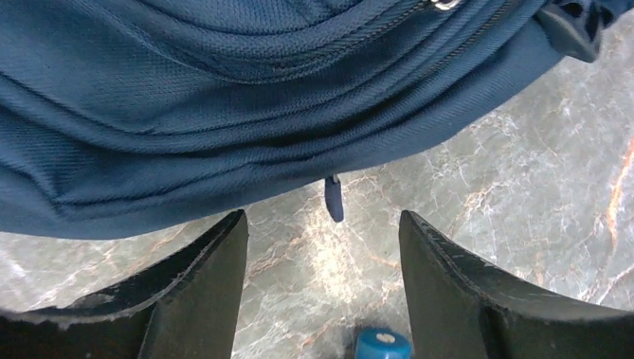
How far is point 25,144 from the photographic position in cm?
9.6

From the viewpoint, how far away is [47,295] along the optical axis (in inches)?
6.87

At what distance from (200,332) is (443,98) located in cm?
9.4

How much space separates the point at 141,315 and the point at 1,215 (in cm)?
9.7

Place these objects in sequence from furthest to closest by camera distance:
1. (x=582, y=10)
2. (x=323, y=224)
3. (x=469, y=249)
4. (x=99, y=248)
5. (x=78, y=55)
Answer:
(x=469, y=249) > (x=323, y=224) > (x=99, y=248) > (x=582, y=10) > (x=78, y=55)

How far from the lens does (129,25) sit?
0.088 metres

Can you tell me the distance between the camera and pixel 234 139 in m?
0.103

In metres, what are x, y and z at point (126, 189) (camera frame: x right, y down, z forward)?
(-0.046, 0.002, 0.100)

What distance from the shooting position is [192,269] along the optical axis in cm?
9.3

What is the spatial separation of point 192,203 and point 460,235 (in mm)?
165

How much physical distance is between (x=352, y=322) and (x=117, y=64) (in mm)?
168

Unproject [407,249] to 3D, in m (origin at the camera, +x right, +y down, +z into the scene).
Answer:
(0.029, 0.023, 0.132)

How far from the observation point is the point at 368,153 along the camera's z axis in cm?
12.2

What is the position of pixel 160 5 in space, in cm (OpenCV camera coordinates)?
(-3.1, -3.5, 8.2)

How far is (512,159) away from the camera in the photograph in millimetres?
237

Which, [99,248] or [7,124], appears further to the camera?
[99,248]

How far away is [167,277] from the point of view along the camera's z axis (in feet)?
0.293

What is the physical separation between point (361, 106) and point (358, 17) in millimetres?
27

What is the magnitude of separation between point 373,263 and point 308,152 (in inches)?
4.71

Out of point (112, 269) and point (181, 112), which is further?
point (112, 269)

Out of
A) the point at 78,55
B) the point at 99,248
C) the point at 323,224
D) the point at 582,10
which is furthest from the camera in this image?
the point at 323,224

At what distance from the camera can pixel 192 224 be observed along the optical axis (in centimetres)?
18.9

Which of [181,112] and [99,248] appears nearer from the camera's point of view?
[181,112]
